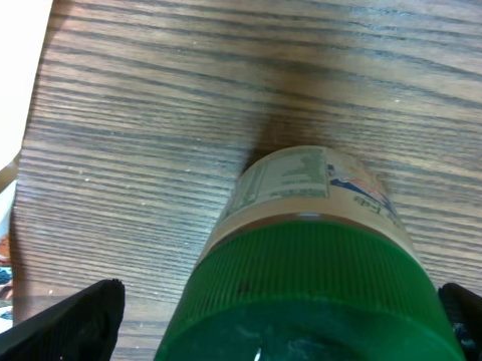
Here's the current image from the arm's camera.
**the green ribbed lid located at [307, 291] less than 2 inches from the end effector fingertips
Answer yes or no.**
Yes

